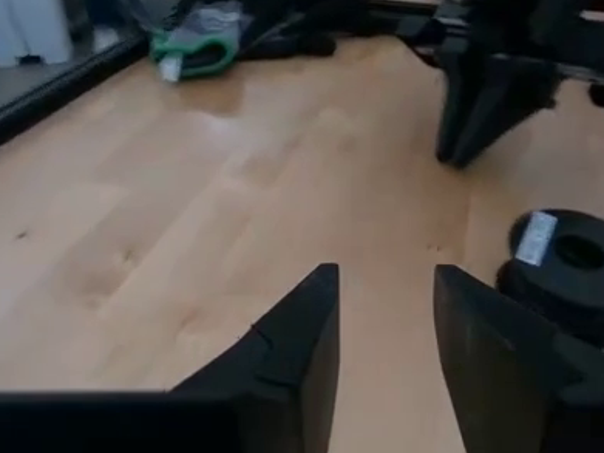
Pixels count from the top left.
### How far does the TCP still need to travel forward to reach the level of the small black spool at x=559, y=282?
101 mm.

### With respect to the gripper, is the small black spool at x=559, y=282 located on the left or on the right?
Right.

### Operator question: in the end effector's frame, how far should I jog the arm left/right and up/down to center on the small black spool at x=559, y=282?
Right: 87 mm; down: 55 mm.

